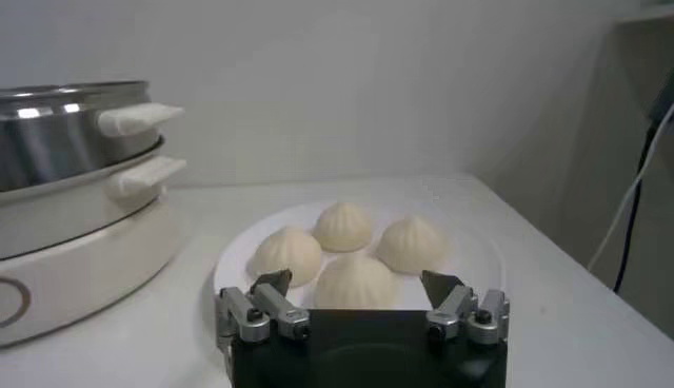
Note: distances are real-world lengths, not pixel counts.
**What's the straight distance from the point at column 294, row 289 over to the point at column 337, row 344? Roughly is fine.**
Approx. 24 cm

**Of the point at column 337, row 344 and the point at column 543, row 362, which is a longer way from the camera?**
The point at column 543, row 362

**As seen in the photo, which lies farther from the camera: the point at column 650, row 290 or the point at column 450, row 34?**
The point at column 650, row 290

